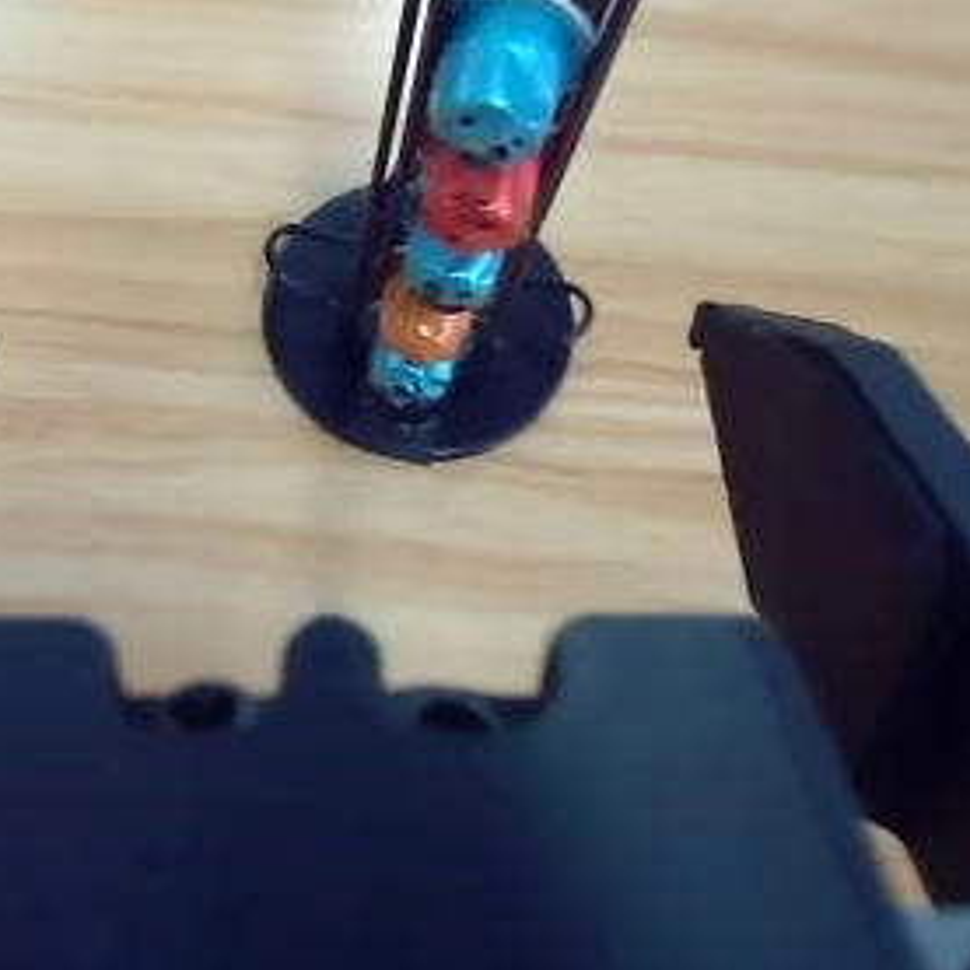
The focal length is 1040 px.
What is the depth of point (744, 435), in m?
0.115
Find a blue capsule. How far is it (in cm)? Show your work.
Location: (513, 50)
Opposite edges: (446, 49), (561, 98)
Size in pixels = sqrt((561 - 446)^2 + (98 - 49)^2) = 125 px
Physical size: about 2.5 cm
Distance = focal length * physical size / size in pixels = 1040 * 2.5 / 125 = 20.8 cm
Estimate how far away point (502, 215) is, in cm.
23.5
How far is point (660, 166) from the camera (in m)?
0.412
